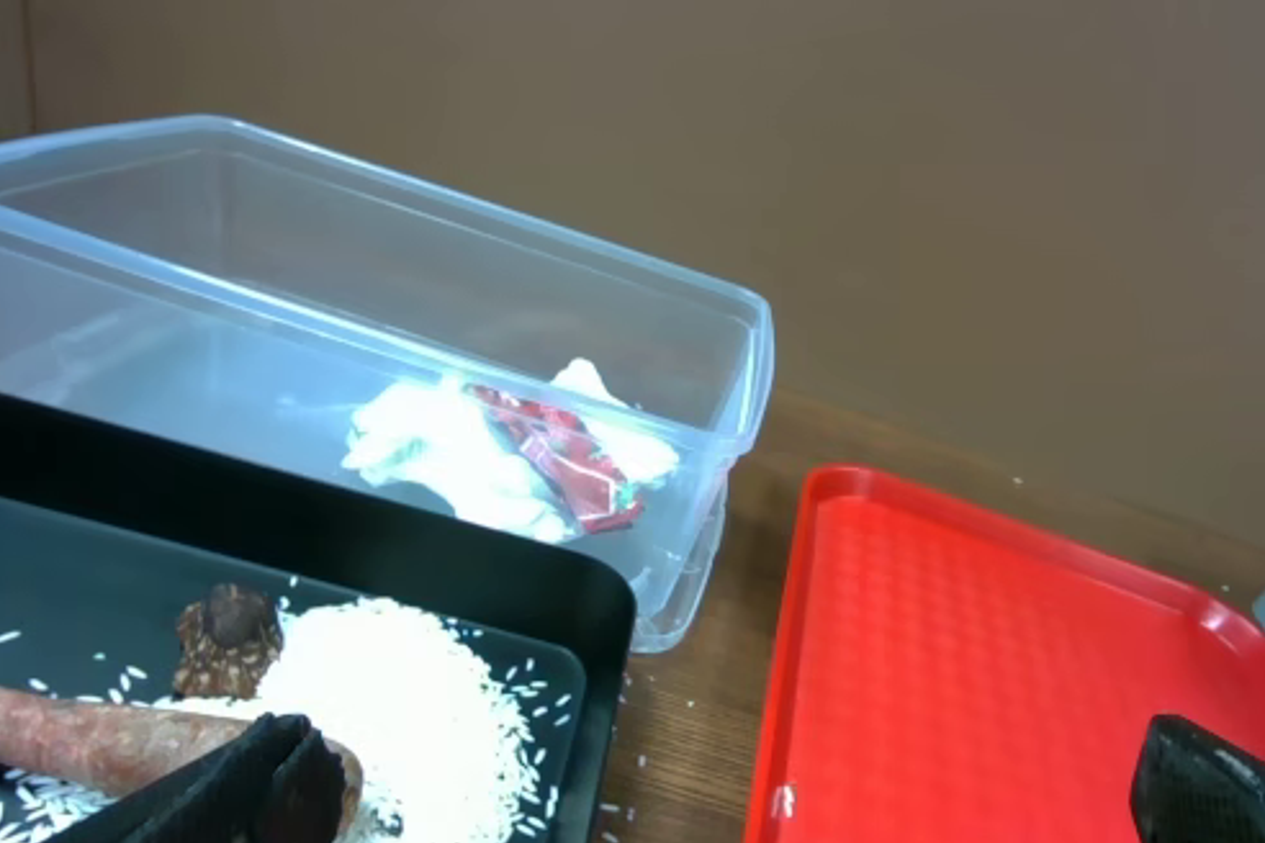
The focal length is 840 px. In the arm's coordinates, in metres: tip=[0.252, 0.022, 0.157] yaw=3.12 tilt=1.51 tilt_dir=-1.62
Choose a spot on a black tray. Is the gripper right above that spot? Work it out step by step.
Black tray: pixel (86, 517)
Where the gripper would land: below the image
Error right in the image ≈ -0.203 m
Error up in the image ≈ 0.196 m
Image right, in the arm's axes = (cos(yaw), sin(yaw)) = (cos(3.12), sin(3.12)) = (-1.000, 0.022)
Image up, in the arm's axes = (-sin(yaw), cos(yaw)) = (-0.022, -1.000)
Move = error right × image right + error up × image up = -0.203 × (-1.000, 0.022) + 0.196 × (-0.022, -1.000) = (0.199, -0.200) m
Goal = tip + move = (0.252, 0.022) + (0.199, -0.200) = (0.451, -0.178) m
Distance to move = √(0.199² + (-0.200)²) = 0.282 m
Lined up (within 0.02 m)? 0.282 ≥ 0.02, so no
